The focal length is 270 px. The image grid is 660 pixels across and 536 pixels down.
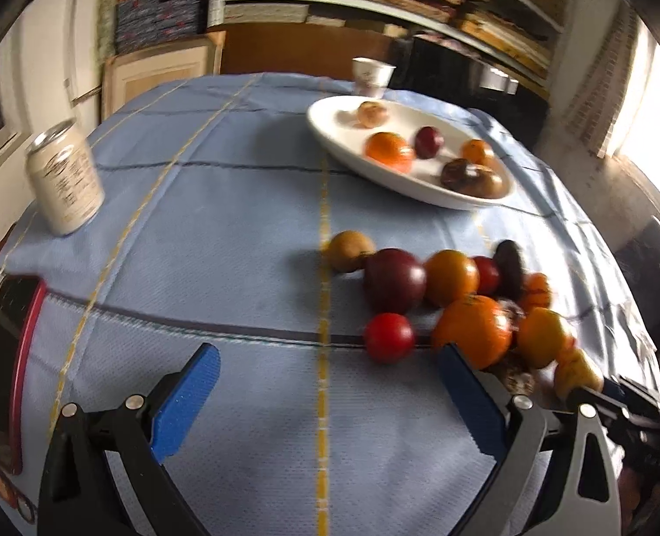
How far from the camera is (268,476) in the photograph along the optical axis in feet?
0.30

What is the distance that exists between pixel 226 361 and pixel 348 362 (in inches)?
2.55

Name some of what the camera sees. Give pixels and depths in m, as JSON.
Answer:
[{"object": "large orange fruit", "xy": [472, 331], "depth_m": 0.119}]

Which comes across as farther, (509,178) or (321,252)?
(509,178)

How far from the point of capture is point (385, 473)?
0.326 ft

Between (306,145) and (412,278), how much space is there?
21.0 centimetres

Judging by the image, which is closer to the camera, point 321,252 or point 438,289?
point 438,289

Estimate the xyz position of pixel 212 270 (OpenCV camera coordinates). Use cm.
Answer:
(-7.5, 0.2, 16.0)

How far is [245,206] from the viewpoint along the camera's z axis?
201 mm

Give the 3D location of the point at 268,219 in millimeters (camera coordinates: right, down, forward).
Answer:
(-46, -37, 196)

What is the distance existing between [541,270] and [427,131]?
0.21 m

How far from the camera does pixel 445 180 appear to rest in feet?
0.82

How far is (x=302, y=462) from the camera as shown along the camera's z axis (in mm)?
100

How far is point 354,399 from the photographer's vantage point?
0.409 ft

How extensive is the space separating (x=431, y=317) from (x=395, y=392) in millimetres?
58

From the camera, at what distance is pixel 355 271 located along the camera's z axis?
17.7cm

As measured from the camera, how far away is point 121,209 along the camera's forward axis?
0.591ft

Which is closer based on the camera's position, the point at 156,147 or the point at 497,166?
the point at 156,147
